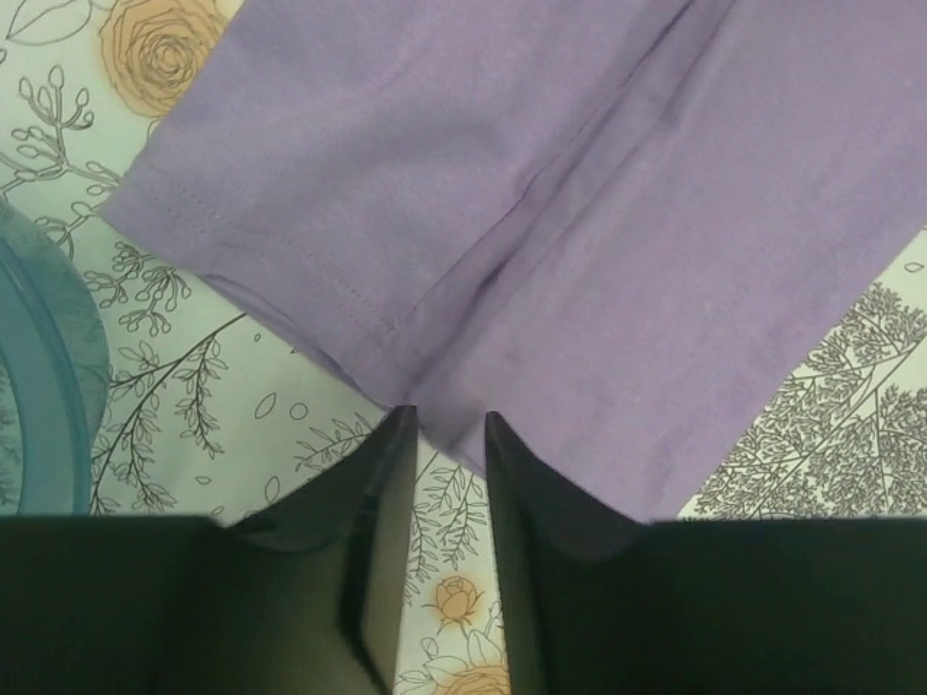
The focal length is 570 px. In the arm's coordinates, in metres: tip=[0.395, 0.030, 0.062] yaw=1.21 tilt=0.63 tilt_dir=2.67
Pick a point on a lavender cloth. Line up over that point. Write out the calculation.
Lavender cloth: at (584, 217)
Where the gripper would land: (437, 371)
Offset right in the image ≈ 0.048 m
Offset up in the image ≈ 0.052 m
Image right, in the arm's axes = (cos(yaw), sin(yaw)) = (cos(1.21), sin(1.21)) = (0.353, 0.936)
Image up, in the arm's axes = (-sin(yaw), cos(yaw)) = (-0.936, 0.353)
Move = offset right × image right + offset up × image up = 0.048 × (0.353, 0.936) + 0.052 × (-0.936, 0.353) = (-0.032, 0.063) m
Target = tip + move = (0.395, 0.030) + (-0.032, 0.063) = (0.363, 0.093) m
Length of the move = √((-0.032)² + 0.063²) = 0.071 m
Lined up before the move (within 0.02 m)? 0.071 ≥ 0.02, so no
